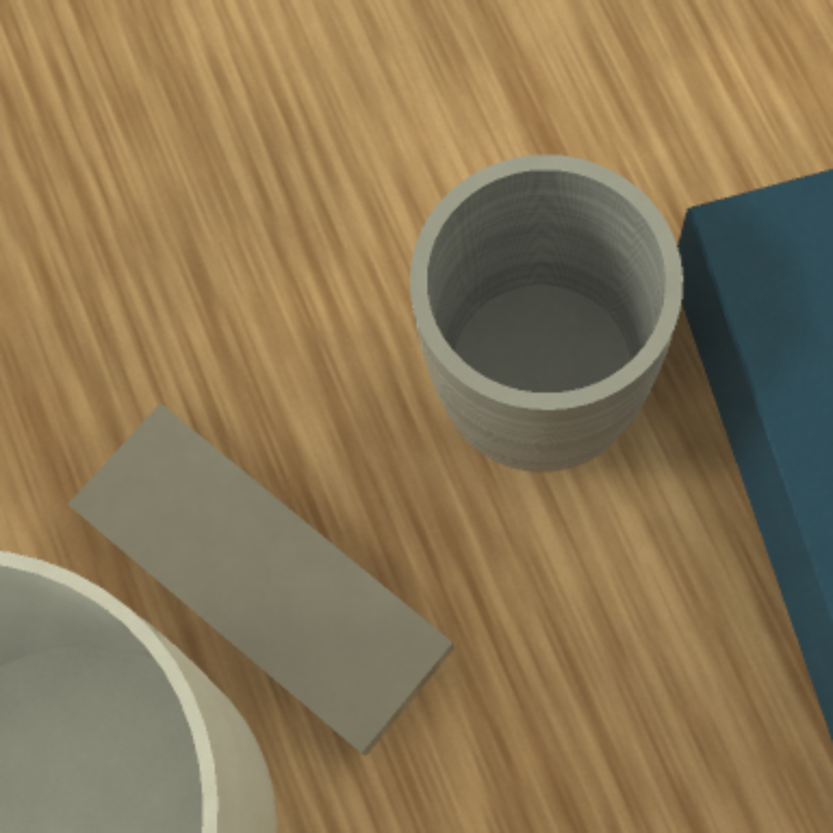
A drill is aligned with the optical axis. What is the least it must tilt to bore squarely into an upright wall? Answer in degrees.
about 73 deg
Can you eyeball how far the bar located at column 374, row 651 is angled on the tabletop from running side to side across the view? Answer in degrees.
about 40 deg
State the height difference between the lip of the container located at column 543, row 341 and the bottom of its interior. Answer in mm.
about 55 mm
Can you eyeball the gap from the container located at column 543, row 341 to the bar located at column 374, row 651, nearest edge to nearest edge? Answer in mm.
about 36 mm
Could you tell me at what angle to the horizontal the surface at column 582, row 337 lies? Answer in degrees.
about 0 deg
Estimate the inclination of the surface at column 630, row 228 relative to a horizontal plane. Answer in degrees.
about 89 deg
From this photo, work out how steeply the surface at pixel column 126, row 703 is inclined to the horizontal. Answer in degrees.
about 0 deg
